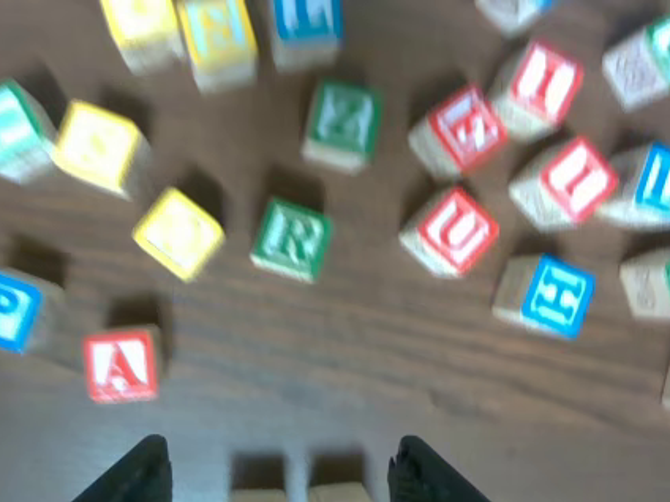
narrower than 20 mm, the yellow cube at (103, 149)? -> no
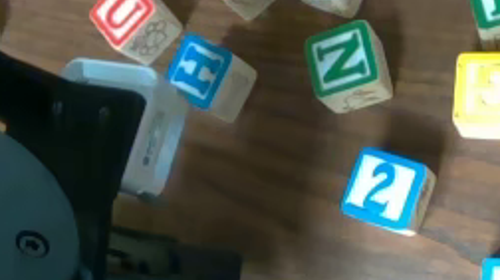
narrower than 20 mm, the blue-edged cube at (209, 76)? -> no
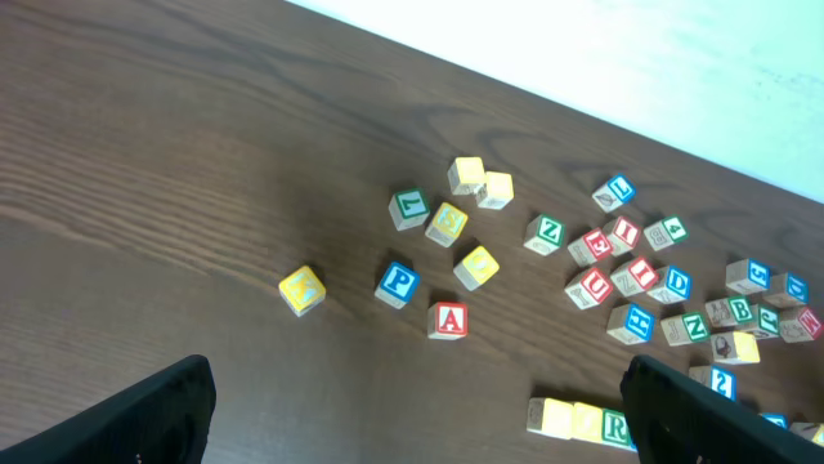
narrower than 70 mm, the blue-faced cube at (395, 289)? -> yes
